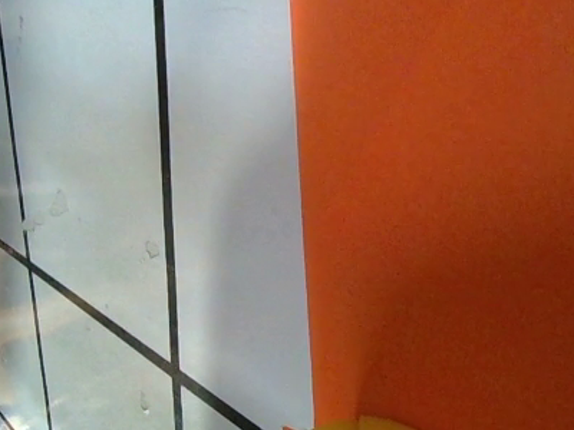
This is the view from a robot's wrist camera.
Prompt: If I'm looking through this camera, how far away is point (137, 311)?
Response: approx. 151 mm

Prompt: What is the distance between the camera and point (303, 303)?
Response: approx. 99 mm

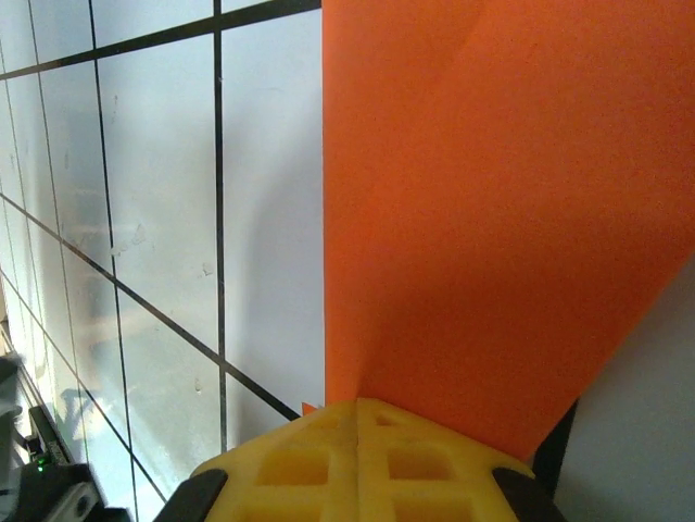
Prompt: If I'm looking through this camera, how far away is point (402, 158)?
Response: approx. 72 mm

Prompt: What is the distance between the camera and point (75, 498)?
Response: approx. 140 mm

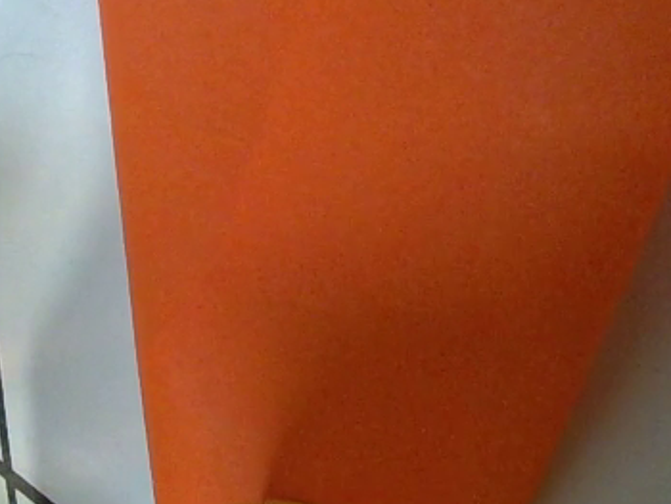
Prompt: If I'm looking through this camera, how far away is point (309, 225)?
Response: approx. 77 mm

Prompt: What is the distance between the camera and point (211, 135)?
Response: approx. 84 mm

